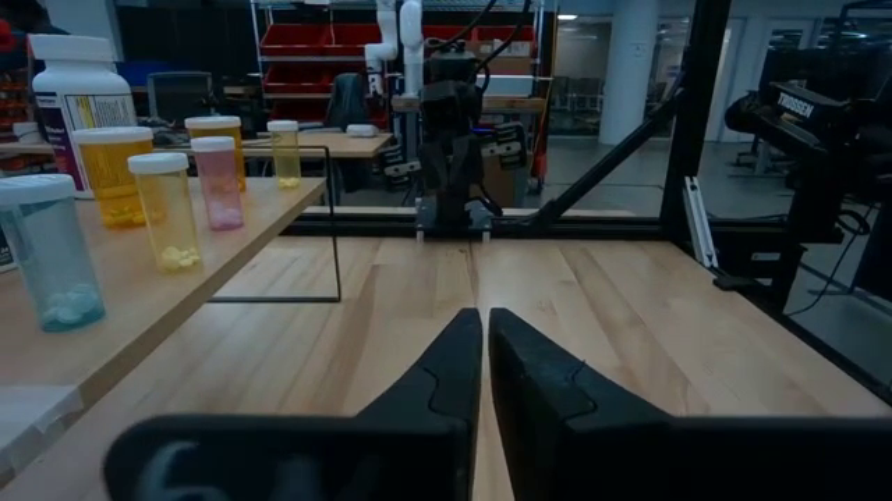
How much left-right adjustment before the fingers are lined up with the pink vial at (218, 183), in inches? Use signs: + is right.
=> -6.6
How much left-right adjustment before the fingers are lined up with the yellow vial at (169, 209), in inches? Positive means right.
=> -6.2
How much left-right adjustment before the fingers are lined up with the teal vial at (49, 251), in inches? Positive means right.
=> -6.8
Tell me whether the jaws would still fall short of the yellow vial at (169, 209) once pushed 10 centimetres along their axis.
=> Yep
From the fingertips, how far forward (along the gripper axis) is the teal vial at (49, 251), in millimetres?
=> 74
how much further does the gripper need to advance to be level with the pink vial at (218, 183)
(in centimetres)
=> 20.8
